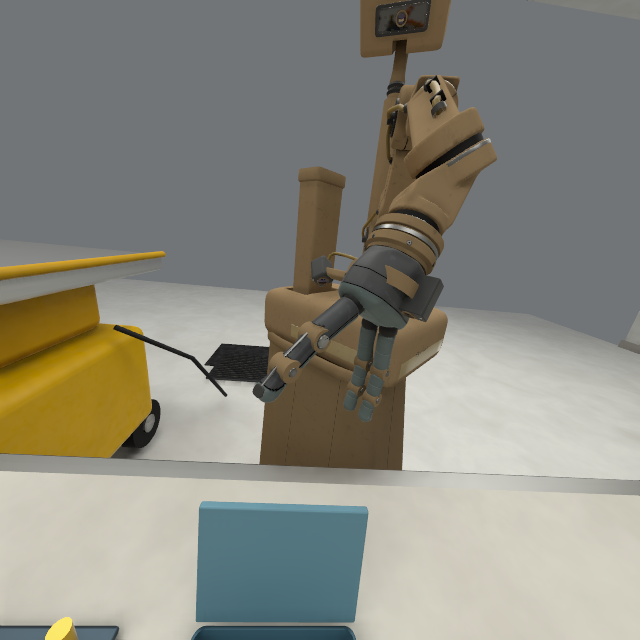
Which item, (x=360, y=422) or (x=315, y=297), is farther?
(x=315, y=297)

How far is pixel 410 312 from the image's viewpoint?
188 millimetres

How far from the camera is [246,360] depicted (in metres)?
2.523

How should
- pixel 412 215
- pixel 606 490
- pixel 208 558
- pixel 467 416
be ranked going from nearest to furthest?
1. pixel 412 215
2. pixel 208 558
3. pixel 606 490
4. pixel 467 416

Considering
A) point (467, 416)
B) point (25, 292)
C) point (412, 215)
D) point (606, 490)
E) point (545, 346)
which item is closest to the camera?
point (412, 215)

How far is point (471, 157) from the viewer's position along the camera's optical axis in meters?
0.197

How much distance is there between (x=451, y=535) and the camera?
0.366m

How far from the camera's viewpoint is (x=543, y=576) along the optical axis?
1.080ft

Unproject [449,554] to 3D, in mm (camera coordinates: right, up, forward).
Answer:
(171, -310, 343)

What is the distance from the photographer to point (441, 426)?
1.903m

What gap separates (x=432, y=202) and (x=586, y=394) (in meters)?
3.612

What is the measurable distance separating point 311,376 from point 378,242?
0.486m

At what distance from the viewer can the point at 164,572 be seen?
0.297 meters

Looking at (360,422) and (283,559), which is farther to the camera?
(360,422)

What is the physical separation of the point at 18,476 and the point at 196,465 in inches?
9.74

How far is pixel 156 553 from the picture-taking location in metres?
0.313

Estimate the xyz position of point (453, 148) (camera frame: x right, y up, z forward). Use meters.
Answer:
(0.103, 0.132, 0.200)

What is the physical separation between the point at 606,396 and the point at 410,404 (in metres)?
2.173

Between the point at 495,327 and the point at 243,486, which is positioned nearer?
the point at 243,486

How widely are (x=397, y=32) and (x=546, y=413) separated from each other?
9.150 ft

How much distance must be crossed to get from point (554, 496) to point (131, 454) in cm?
179.3

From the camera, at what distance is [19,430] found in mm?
761

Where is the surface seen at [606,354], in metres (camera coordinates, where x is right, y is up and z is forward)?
(4.241, -0.511, 3.832)
